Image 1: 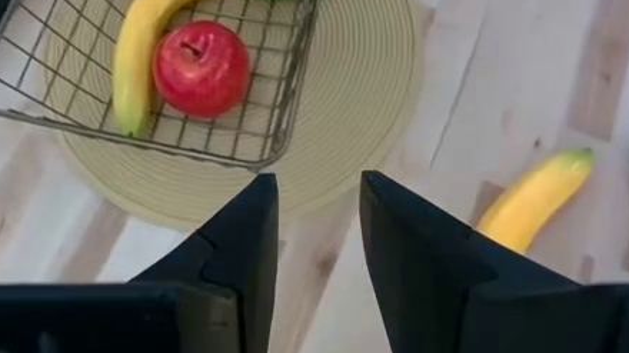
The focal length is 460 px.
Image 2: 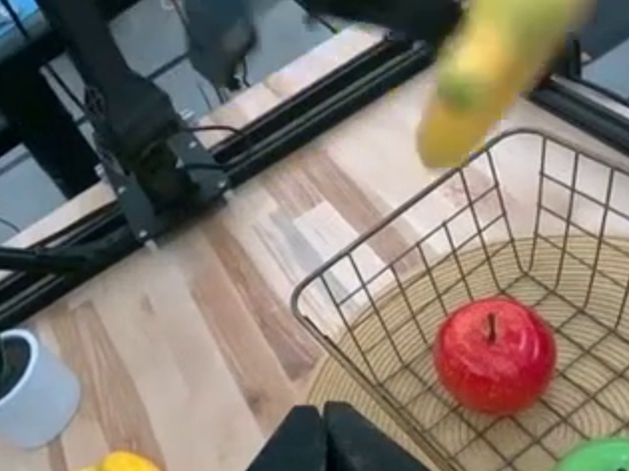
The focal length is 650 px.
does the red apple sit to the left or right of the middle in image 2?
right
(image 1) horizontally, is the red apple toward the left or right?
left
